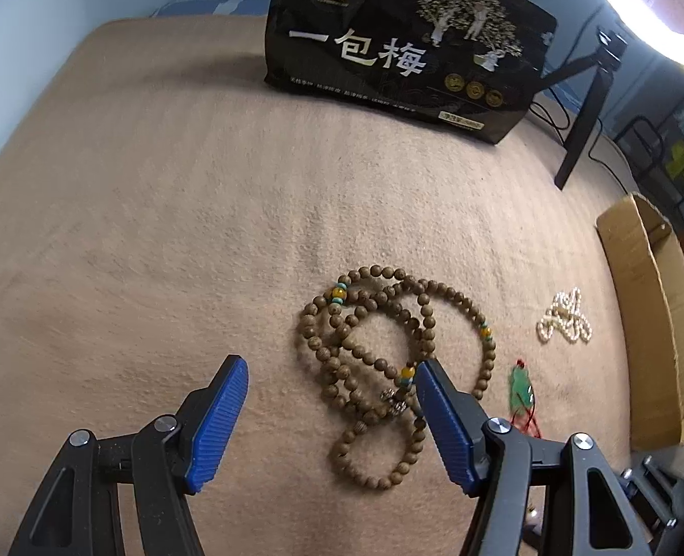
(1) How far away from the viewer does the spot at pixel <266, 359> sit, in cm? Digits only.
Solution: 14.5
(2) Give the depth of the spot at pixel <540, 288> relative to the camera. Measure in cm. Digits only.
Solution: 20.6
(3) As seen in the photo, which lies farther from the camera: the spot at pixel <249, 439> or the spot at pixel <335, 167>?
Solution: spot at pixel <335, 167>
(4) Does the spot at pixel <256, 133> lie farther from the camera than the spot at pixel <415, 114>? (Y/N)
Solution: N
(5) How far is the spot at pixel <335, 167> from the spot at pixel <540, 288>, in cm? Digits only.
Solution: 17.7
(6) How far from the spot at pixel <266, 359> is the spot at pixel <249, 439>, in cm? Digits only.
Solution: 4.0
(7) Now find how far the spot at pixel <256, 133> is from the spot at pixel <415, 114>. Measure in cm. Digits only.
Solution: 14.1
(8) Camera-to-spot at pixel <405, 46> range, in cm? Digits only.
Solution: 19.9
